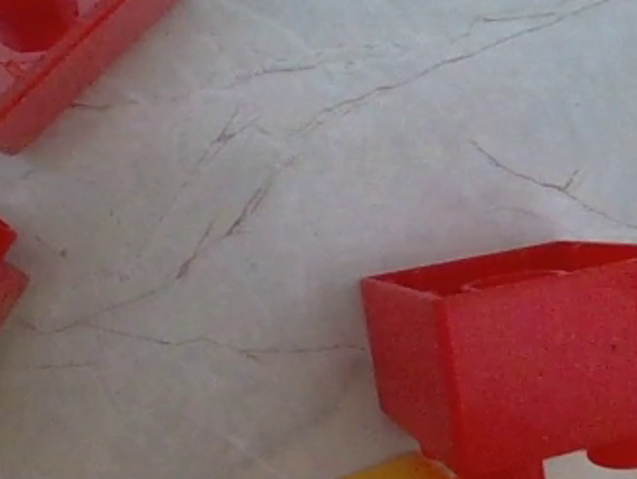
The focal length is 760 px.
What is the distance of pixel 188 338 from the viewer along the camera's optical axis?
10.1 centimetres

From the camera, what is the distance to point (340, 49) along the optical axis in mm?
104

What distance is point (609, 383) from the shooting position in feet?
0.258

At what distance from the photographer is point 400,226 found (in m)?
0.106

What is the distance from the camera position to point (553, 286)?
0.253ft

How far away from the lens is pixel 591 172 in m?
0.112

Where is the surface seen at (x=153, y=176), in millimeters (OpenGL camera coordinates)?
(-21, 8, -100)

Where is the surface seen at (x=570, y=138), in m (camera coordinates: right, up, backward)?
(0.037, 0.015, -0.111)

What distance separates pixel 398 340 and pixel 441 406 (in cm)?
1.3

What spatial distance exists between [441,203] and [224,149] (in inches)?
1.22

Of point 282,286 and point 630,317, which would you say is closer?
point 630,317

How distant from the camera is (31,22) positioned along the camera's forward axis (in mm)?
83

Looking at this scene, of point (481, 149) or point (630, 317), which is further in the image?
point (481, 149)

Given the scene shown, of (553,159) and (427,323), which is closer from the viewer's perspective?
(427,323)

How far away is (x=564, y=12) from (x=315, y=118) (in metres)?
0.040

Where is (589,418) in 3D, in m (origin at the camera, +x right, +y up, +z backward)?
(0.029, -0.019, -0.078)

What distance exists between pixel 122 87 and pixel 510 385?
0.060 metres

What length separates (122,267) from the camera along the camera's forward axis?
99 mm

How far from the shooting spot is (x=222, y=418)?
102mm

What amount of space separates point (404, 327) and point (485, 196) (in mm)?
30
